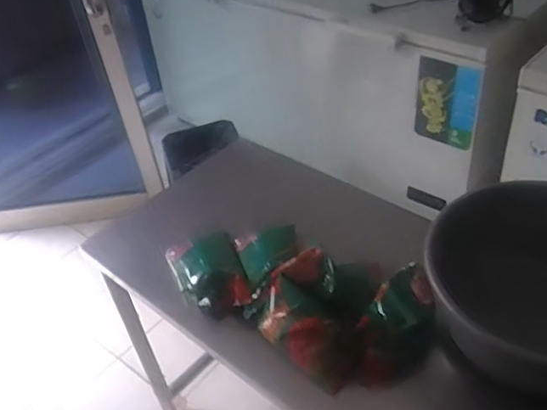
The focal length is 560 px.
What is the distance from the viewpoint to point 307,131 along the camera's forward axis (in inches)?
104.67

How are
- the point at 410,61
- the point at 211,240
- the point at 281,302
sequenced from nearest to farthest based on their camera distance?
the point at 281,302 → the point at 211,240 → the point at 410,61

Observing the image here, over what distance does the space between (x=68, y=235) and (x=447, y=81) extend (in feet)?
5.924

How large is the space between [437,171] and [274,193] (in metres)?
0.942

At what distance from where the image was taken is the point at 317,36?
230.5 cm

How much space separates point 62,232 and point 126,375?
3.127ft

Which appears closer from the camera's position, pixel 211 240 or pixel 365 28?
pixel 211 240

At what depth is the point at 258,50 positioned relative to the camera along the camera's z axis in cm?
255.3

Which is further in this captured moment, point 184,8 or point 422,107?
point 184,8

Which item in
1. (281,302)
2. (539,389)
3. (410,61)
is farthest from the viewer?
(410,61)

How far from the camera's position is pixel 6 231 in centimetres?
260.3

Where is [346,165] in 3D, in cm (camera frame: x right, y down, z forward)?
(33.4, -18.1, 253.3)

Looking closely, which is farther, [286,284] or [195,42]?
[195,42]

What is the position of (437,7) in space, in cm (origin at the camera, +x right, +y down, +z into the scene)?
(53.7, -64.7, 178.0)

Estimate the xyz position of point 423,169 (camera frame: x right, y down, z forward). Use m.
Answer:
(0.562, -0.135, 2.055)

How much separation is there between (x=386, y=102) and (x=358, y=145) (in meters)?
0.351

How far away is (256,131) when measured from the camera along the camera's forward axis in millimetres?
2856

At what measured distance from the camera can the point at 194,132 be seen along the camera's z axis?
2.077 metres

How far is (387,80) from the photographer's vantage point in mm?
1985

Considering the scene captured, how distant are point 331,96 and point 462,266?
1515 millimetres

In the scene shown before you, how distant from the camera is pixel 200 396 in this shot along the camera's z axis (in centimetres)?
174.4

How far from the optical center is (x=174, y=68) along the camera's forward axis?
111.84 inches

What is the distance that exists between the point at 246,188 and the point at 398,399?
0.569 metres
